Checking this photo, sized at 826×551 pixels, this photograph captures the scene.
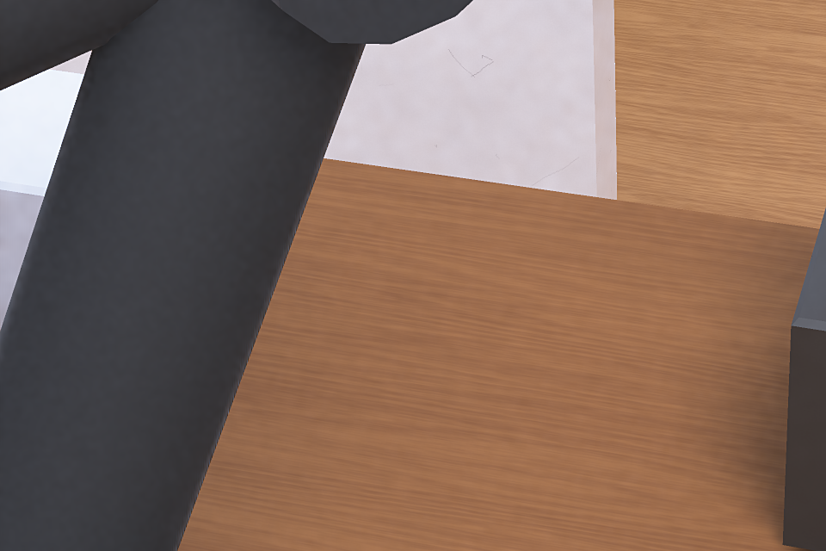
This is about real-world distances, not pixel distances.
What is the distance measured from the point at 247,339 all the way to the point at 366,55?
1046mm

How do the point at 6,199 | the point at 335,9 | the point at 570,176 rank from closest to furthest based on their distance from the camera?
the point at 335,9 → the point at 6,199 → the point at 570,176

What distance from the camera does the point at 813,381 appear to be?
2.912ft

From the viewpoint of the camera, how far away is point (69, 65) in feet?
5.888

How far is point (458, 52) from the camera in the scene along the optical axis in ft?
5.572

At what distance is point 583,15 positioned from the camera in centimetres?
165.3

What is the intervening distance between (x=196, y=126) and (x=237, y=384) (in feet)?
0.268

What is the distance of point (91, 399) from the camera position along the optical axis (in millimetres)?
674

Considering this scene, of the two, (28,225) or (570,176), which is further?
(570,176)

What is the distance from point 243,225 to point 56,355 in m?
0.056

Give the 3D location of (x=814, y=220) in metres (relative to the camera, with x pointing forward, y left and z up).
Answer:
(2.119, -0.294, 0.040)

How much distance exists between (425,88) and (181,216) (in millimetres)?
1077

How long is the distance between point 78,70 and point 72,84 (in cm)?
79.5

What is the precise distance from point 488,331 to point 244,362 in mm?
338

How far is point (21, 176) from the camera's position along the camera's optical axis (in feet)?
3.184

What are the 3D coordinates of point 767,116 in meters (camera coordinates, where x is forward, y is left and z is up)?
(2.212, -0.272, 0.121)

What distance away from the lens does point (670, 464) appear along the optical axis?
97.2 centimetres

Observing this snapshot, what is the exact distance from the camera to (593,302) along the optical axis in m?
1.034

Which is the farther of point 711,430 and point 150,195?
point 711,430

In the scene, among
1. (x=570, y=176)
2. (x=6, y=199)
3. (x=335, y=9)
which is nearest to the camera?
(x=335, y=9)

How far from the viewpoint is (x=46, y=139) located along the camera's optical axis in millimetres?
985

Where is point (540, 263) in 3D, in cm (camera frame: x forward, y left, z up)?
(105.2, -4.7, 0.5)
